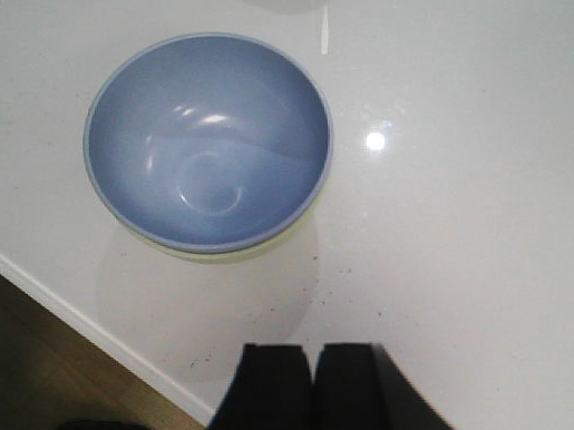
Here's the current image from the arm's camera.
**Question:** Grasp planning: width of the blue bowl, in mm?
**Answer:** ~133mm.

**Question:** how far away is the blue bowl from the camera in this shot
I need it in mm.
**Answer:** ~360mm.

